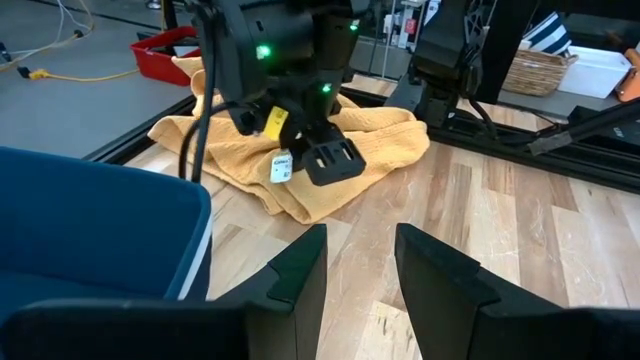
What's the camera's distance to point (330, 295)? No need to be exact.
306 mm
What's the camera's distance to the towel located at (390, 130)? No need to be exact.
450 mm
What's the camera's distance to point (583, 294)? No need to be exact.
321 mm
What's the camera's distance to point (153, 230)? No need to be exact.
244 mm
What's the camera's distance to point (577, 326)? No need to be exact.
36 mm
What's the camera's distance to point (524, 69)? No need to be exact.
2242 mm
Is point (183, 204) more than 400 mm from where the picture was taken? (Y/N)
N
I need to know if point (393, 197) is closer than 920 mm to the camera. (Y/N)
Y
